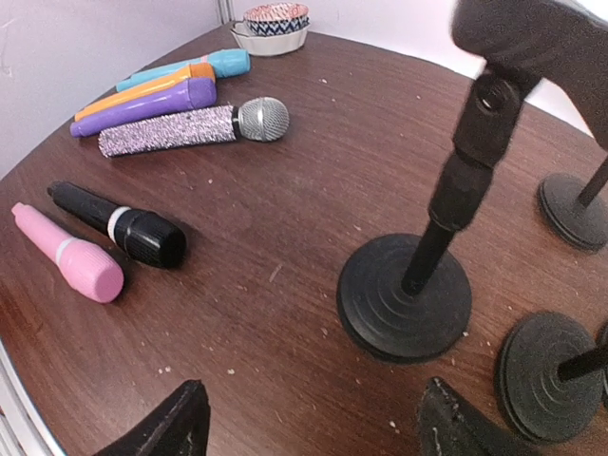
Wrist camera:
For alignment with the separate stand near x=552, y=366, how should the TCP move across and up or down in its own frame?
0.187 metres right; 0.087 metres down
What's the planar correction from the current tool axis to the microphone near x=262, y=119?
0.051 metres left; 0.059 metres up
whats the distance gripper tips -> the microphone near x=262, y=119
About 0.290 metres
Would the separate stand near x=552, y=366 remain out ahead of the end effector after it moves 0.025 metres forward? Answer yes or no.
Yes
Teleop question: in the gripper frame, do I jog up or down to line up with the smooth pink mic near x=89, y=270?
Down
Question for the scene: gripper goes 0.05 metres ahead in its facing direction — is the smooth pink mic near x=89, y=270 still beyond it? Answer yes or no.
Yes
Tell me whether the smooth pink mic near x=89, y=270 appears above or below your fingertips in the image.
Above
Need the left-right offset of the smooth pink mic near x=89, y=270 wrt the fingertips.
0.181 metres left
